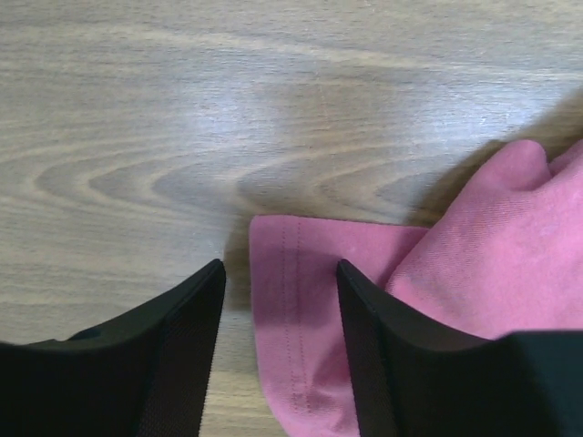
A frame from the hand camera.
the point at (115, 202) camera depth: 150 millimetres
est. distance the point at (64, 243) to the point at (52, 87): 65 millimetres
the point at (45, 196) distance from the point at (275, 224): 100 millimetres
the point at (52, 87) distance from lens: 139 millimetres
